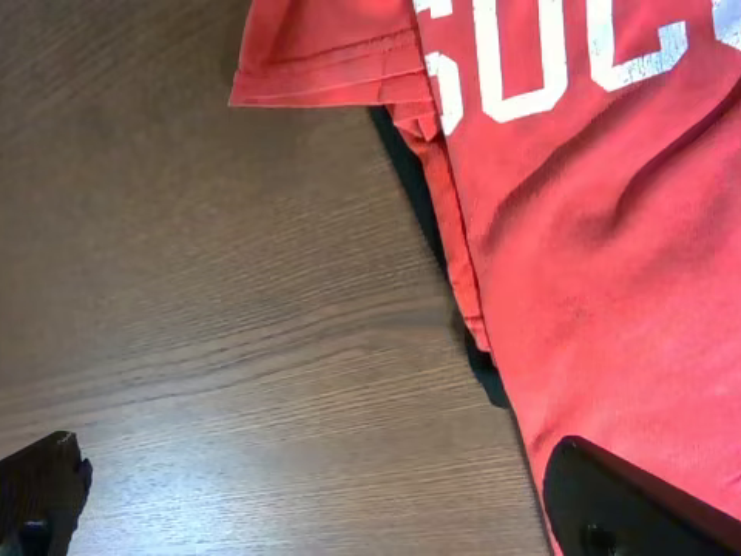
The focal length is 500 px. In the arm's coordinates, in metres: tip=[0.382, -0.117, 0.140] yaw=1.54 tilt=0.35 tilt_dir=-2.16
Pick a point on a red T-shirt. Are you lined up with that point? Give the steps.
Red T-shirt: at (613, 147)
Spot straight below the gripper: (412, 279)
Gap right in the picture: about 0.069 m
Gap up in the picture: about 0.060 m
Picture right, in the arm's axes = (cos(yaw), sin(yaw)) = (cos(1.54), sin(1.54)) = (0.031, 1.000)
Picture up, in the arm's axes = (-sin(yaw), cos(yaw)) = (-1.000, 0.031)
Move = gap right * picture right + gap up * picture up = 0.069 * (0.031, 1.000) + 0.060 * (-1.000, 0.031) = (-0.058, 0.071) m
Goal = tip + move = (0.382, -0.117) + (-0.058, 0.071) = (0.324, -0.046) m
Distance to move = sqrt((-0.058)^2 + 0.071^2) = 0.092 m
Lined up (within 0.02 m)? 0.092 >= 0.02, so no
